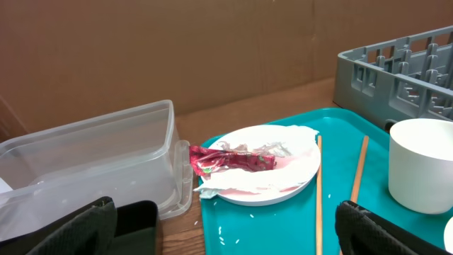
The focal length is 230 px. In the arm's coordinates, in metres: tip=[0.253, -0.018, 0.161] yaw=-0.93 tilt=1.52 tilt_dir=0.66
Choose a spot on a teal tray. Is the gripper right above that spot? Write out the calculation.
Teal tray: pixel (274, 233)
Going straight down, the gripper lands: below the image
Offset right in the image ≈ 0.024 m
Offset up in the image ≈ 0.108 m
Image right, in the arm's axes = (cos(yaw), sin(yaw)) = (cos(-0.93), sin(-0.93)) = (0.598, -0.802)
Image up, in the arm's axes = (-sin(yaw), cos(yaw)) = (0.802, 0.598)
Move = offset right × image right + offset up × image up = 0.024 × (0.598, -0.802) + 0.108 × (0.802, 0.598) = (0.101, 0.045) m
New position = tip + move = (0.253, -0.018) + (0.101, 0.045) = (0.354, 0.027) m
Length of the move = √(0.101² + 0.045²) = 0.111 m
Lined up (within 0.02 m)? 0.111 ≥ 0.02, so no
